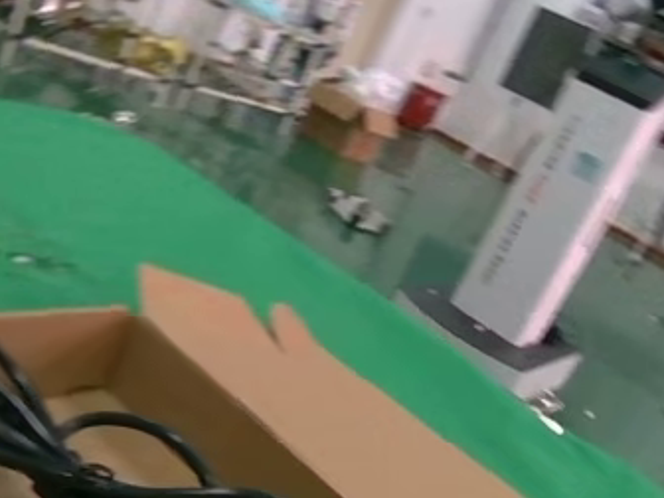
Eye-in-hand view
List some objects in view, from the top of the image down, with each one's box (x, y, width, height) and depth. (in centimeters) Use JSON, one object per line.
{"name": "black monitor", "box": [502, 8, 89, 103], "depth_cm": 629.9}
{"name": "brown cardboard box", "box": [300, 83, 99, 81], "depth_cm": 557.2}

